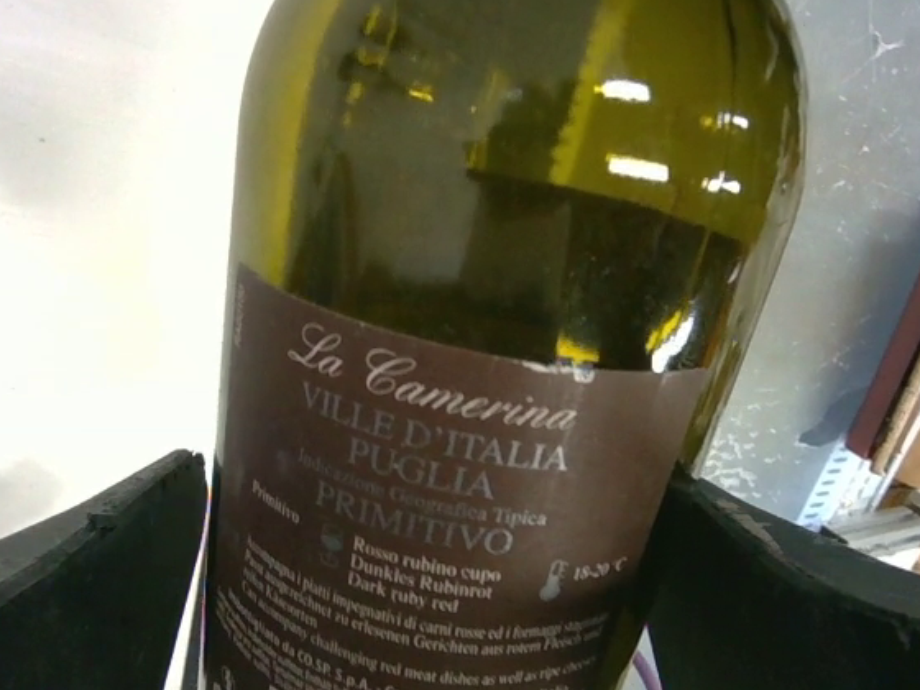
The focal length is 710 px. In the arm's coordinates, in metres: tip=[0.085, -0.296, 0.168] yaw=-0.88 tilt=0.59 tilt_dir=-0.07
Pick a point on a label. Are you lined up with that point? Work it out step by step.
Label: at (441, 482)
Where the gripper would land: (411, 458)
Error right in the picture ≈ -0.021 m, after correcting for the viewing angle (in raw pixels, the point is right of the landing spot)
Error up in the picture ≈ 0.038 m, after correcting for the viewing angle (in raw pixels, the point is below the landing spot)
Picture right, in the arm's axes = (cos(yaw), sin(yaw)) = (cos(-0.88), sin(-0.88)) = (0.637, -0.771)
Picture up, in the arm's axes = (-sin(yaw), cos(yaw)) = (0.771, 0.637)
Move = error right × picture right + error up × picture up = -0.021 × (0.637, -0.771) + 0.038 × (0.771, 0.637) = (0.016, 0.040) m
Target = tip + move = (0.085, -0.296) + (0.016, 0.040) = (0.101, -0.256) m
Distance to move = √(0.016² + 0.040²) = 0.043 m
Lined up (within 0.02 m)? 0.043 ≥ 0.02, so no
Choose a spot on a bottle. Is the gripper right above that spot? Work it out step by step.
Bottle: at (523, 133)
Where the gripper would land: (411, 458)
Error right in the picture ≈ -0.008 m, after correcting for the viewing angle (in raw pixels, the point is right of the landing spot)
Error up in the picture ≈ 0.072 m
Picture right, in the arm's axes = (cos(yaw), sin(yaw)) = (cos(-0.88), sin(-0.88)) = (0.637, -0.771)
Picture up, in the arm's axes = (-sin(yaw), cos(yaw)) = (0.771, 0.637)
Move = error right × picture right + error up × picture up = -0.008 × (0.637, -0.771) + 0.072 × (0.771, 0.637) = (0.050, 0.052) m
Target = tip + move = (0.085, -0.296) + (0.050, 0.052) = (0.135, -0.244) m
Distance to move = √(0.050² + 0.052²) = 0.072 m
Lined up (within 0.02 m)? 0.072 ≥ 0.02, so no
